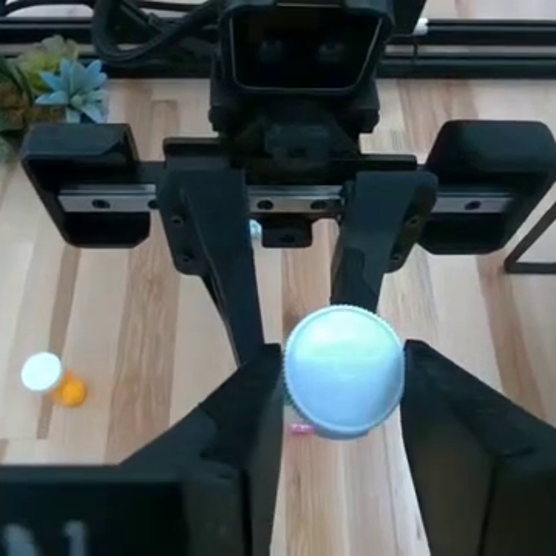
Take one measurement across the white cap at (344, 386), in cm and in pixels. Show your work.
Real size ≈ 2.7 cm
Edges: (344, 306), (344, 437)
Apparent size = 437 − 306 = 131 px
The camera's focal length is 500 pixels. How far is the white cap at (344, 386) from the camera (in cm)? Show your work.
Depth = focal length × real size ÷ apparent size = 500 × 2.7 ÷ 131 = 10.3 cm
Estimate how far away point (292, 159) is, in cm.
17.3
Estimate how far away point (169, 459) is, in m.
0.060
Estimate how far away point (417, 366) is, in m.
0.093
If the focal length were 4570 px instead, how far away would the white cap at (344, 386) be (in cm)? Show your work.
Depth = focal length × real size ÷ apparent size = 4570 × 2.7 ÷ 131 = 94.2 cm
